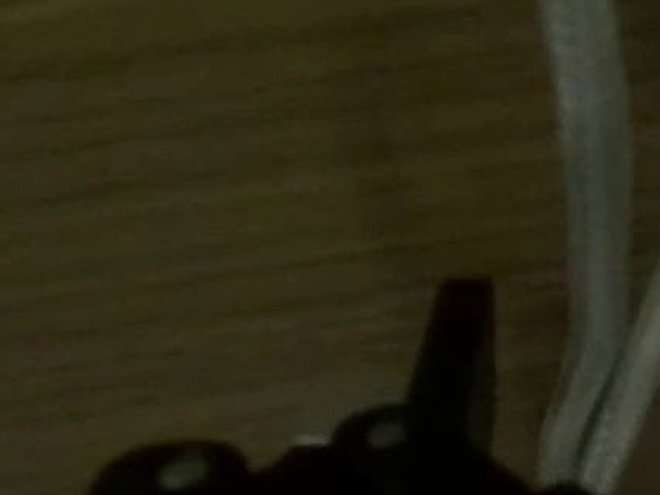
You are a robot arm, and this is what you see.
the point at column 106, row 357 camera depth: 0.187m
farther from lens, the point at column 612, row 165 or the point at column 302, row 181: the point at column 302, row 181
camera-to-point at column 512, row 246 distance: 0.169m
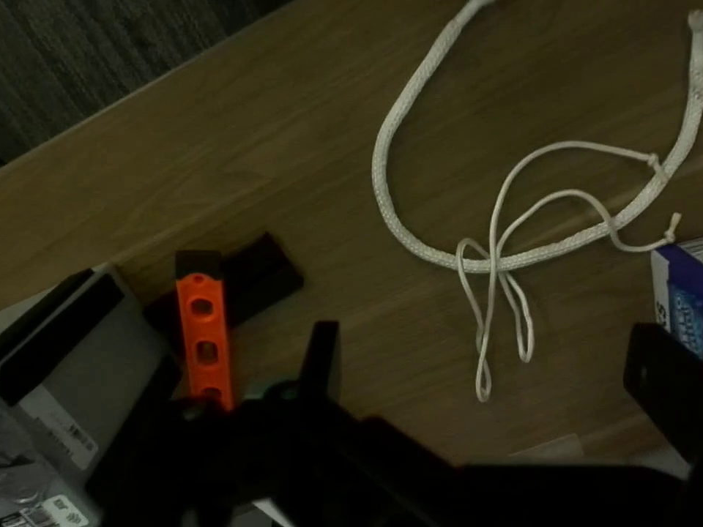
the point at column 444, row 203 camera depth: 0.516m
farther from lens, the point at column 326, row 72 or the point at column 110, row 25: the point at column 110, row 25
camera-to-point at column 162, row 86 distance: 0.481m
